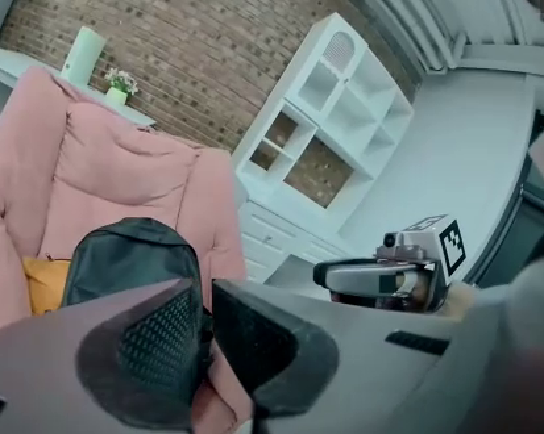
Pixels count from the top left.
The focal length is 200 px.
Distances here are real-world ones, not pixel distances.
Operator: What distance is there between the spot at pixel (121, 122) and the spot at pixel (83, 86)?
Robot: 93.5 centimetres.
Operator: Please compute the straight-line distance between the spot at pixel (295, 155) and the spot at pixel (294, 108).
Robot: 28.3 centimetres.
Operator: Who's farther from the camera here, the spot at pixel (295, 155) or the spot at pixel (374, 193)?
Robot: The spot at pixel (374, 193).
